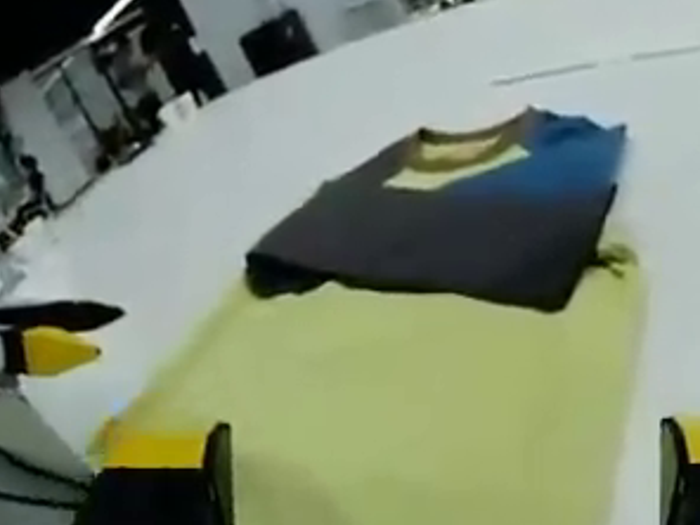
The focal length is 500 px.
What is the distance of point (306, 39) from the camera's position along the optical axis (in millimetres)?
2800

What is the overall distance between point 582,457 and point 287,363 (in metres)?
0.205

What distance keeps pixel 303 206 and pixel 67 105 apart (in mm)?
7316

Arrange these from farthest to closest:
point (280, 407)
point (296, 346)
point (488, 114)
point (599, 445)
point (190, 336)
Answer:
point (488, 114) → point (190, 336) → point (296, 346) → point (280, 407) → point (599, 445)

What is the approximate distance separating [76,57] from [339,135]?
6.746 m

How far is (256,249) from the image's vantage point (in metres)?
0.439

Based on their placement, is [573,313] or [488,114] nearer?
[573,313]

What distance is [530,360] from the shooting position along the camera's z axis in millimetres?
236

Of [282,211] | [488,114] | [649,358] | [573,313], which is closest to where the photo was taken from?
[649,358]

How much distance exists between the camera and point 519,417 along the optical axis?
0.214 m

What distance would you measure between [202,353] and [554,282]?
0.893 feet

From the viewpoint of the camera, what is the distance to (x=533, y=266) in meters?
0.278

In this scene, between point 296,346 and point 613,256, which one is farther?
point 296,346

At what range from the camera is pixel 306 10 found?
9.182ft

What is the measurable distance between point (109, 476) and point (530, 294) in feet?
0.770

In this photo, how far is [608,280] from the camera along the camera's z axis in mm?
245

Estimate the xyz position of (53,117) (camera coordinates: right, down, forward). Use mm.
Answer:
(-4357, -1888, 6075)

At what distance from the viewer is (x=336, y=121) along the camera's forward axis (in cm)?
73.8

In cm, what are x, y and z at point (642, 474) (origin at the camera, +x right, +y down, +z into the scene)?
(11.1, 8.9, 16.3)

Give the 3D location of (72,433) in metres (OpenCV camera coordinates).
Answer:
(-0.273, 0.168, 0.411)

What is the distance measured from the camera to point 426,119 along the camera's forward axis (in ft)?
1.880

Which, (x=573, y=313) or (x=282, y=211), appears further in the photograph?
(x=282, y=211)

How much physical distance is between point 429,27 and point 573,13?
0.418 meters
